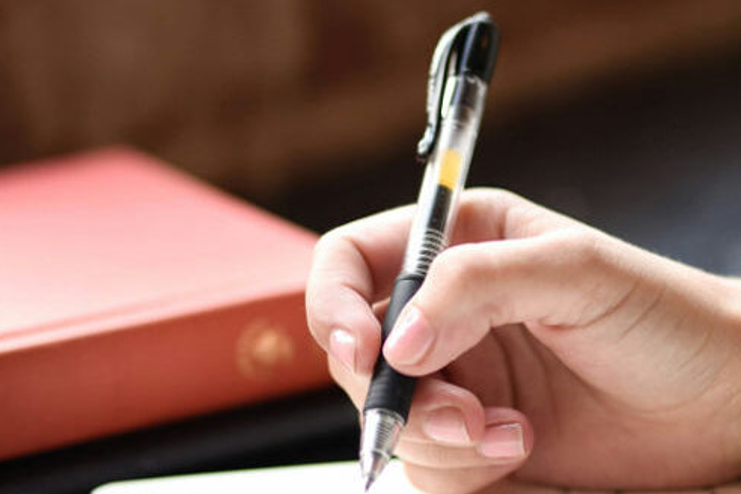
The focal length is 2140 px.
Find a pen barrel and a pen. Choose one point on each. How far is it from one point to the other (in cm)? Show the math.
Pen barrel: at (445, 175), depth ≈ 61.1 cm
Pen: at (431, 216), depth ≈ 60.3 cm
Offset across the image ≈ 1.3 cm
Depth offset = 61.1 - 60.3 = 0.8 cm
Total distance = sqrt(offset across the image^2 + depth offset^2) = sqrt(1.3^2 + 0.8^2) = 1.5 cm
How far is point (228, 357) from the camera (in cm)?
63.8
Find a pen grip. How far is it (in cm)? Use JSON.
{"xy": [386, 374], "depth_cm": 57.1}
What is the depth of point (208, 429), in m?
0.635
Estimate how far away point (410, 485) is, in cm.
60.2
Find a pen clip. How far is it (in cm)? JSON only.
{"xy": [440, 83], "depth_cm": 63.2}
